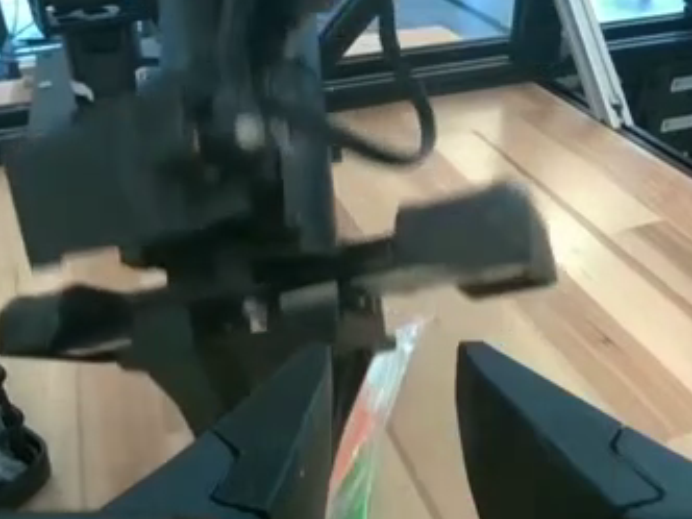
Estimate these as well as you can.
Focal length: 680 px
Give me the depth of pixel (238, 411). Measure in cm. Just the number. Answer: 7.9
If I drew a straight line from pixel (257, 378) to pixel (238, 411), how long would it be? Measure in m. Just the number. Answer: 0.118
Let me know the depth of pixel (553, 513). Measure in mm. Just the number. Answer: 72
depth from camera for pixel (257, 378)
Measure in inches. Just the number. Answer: 7.7
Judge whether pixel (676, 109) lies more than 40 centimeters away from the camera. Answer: yes
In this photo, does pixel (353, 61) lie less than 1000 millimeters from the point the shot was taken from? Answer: yes
